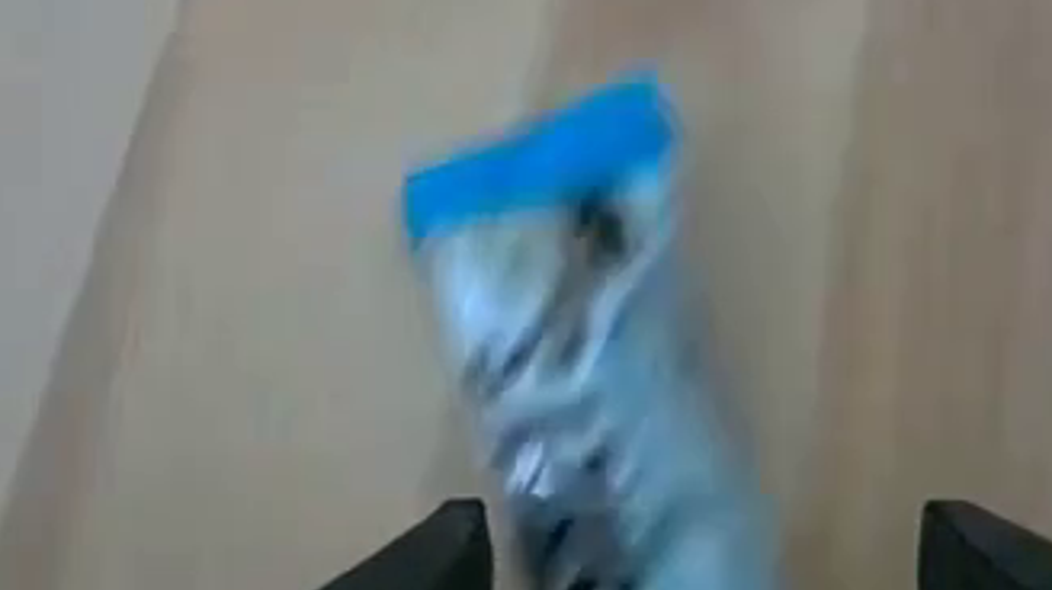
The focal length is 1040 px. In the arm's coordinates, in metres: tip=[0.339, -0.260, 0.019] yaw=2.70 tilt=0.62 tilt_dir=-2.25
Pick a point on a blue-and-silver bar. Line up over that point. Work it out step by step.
Blue-and-silver bar: pixel (623, 498)
Going straight down, the gripper lands at: (702, 546)
Error right in the picture: about -0.008 m
Error up in the picture: about 0.005 m
Picture right, in the arm's axes = (cos(yaw), sin(yaw)) = (cos(2.70), sin(2.70)) = (-0.904, 0.427)
Picture up, in the arm's axes = (-sin(yaw), cos(yaw)) = (-0.427, -0.904)
Move = error right * picture right + error up * picture up = -0.008 * (-0.904, 0.427) + 0.005 * (-0.427, -0.904) = (0.005, -0.008) m
Target = tip + move = (0.339, -0.260) + (0.005, -0.008) = (0.344, -0.268) m
Length of the move = sqrt(0.005^2 + (-0.008)^2) = 0.009 m
Lined up before moving (within 0.02 m)? 0.009 < 0.02, so yes
